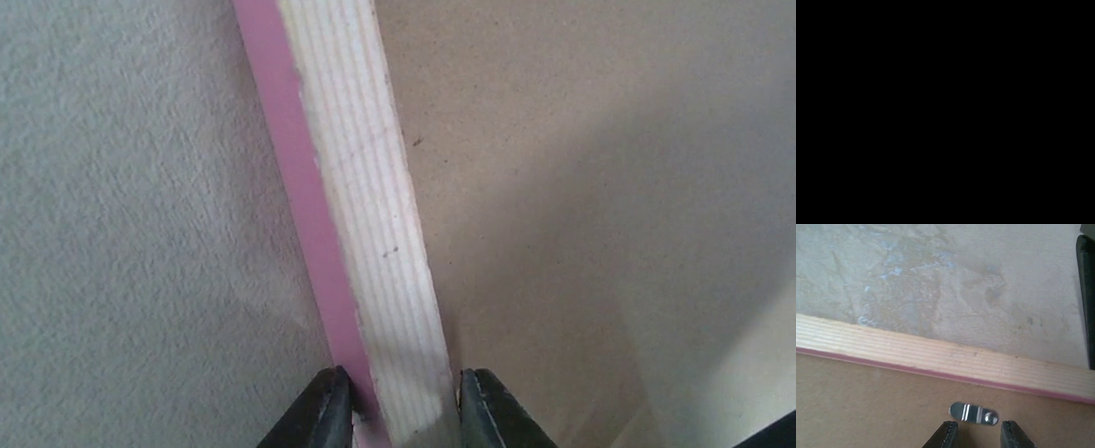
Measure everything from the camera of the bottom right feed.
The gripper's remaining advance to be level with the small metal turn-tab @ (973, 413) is 1.7cm.
